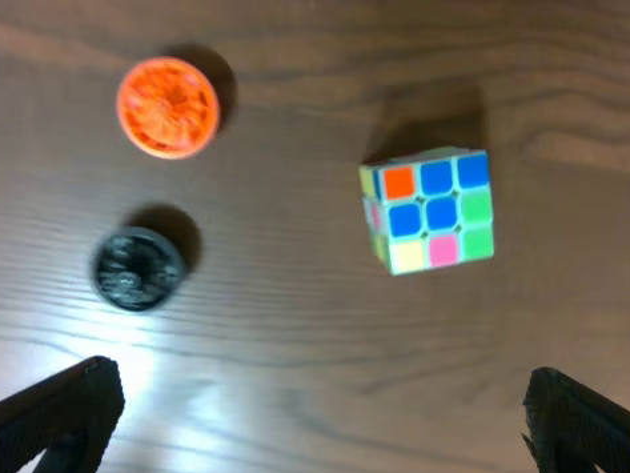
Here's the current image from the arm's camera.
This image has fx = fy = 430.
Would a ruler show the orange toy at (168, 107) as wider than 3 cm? Yes
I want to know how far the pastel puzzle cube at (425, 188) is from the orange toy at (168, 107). 14.0 cm
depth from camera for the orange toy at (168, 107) 22.7 cm
